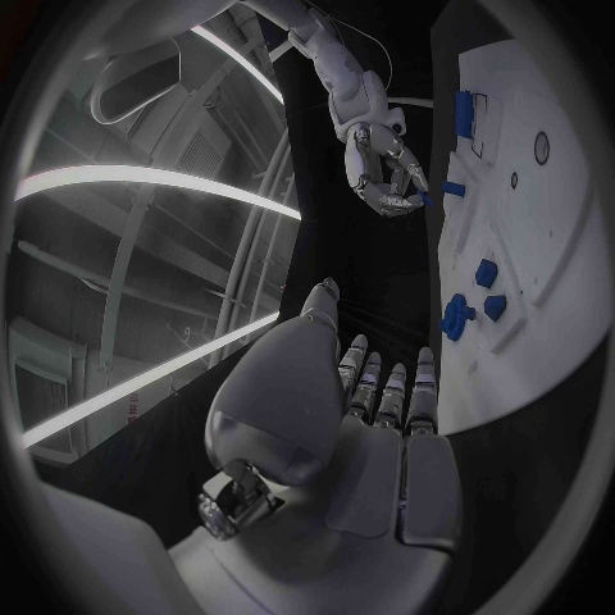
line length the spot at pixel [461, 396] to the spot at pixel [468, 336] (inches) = 2.1
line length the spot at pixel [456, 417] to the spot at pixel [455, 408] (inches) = 0.4
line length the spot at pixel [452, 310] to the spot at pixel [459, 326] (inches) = 0.8
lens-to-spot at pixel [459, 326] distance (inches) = 6.5
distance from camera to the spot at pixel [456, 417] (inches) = 5.3
